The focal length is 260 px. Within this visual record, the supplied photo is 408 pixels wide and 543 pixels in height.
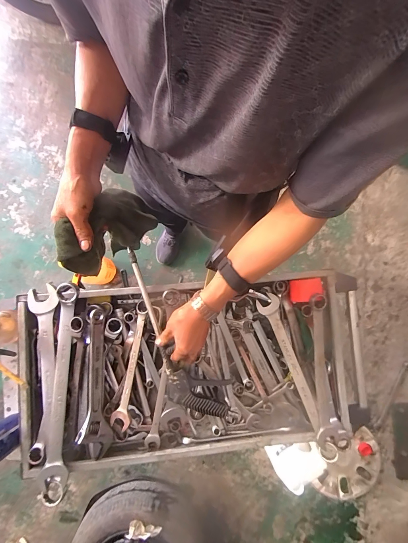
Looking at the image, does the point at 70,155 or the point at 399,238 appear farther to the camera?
the point at 399,238

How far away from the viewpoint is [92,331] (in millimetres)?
514

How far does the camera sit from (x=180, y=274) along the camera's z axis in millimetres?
1249

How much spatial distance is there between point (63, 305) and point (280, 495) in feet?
4.411

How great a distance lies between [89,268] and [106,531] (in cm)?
115.7

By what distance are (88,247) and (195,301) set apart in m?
0.187

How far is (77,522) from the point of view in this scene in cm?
116.7

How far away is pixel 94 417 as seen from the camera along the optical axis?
0.508m

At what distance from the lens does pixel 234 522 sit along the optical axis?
1.200 m

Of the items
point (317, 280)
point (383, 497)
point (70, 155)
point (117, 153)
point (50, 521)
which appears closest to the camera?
point (70, 155)

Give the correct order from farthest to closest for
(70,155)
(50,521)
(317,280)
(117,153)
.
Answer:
1. (50,521)
2. (317,280)
3. (117,153)
4. (70,155)

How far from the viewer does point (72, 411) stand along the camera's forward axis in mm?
500

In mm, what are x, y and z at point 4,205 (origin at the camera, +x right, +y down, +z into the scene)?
(-943, -313, 1246)

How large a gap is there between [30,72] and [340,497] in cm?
254.6

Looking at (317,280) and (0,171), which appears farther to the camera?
(0,171)

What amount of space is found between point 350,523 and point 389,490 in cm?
27.0

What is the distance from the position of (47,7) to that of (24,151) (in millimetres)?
785

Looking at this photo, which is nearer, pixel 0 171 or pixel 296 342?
pixel 296 342

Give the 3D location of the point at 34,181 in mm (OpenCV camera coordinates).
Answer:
(-814, -433, 1266)

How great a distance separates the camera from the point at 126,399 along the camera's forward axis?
0.527 meters

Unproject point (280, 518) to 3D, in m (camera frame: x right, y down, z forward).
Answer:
(0.352, 1.137, 1.209)

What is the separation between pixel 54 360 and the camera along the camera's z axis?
19.78 inches

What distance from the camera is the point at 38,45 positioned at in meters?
1.366
